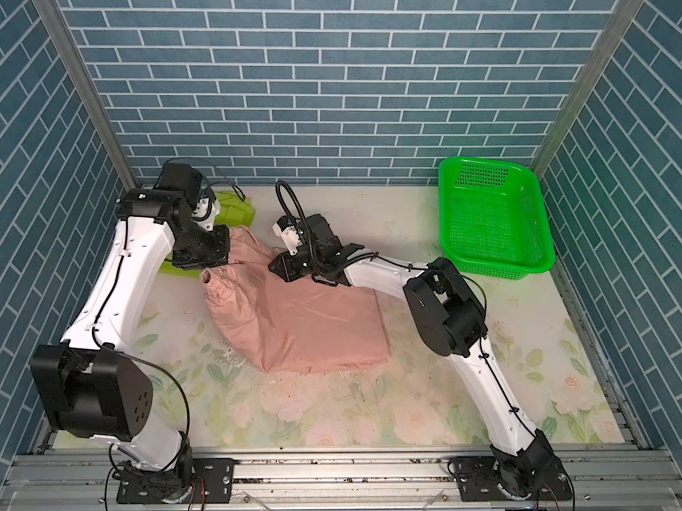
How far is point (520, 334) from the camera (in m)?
0.953
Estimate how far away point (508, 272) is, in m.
0.994
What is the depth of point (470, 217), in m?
1.171
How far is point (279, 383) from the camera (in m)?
0.873
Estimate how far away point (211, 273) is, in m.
0.728
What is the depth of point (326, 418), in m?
0.829
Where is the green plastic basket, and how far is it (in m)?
(494, 215), 1.182 m
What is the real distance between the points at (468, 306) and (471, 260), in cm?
35.1
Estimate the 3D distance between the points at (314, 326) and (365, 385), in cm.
17.0
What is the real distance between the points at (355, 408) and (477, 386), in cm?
28.9
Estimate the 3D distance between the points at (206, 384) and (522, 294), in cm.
76.8
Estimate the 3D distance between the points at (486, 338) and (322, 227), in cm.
36.8
